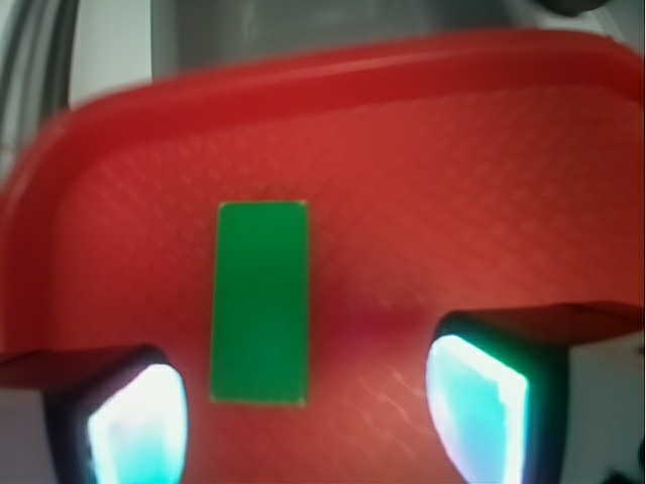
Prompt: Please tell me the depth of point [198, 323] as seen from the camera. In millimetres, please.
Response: Looks like 111 millimetres.

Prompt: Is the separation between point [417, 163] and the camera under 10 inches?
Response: yes

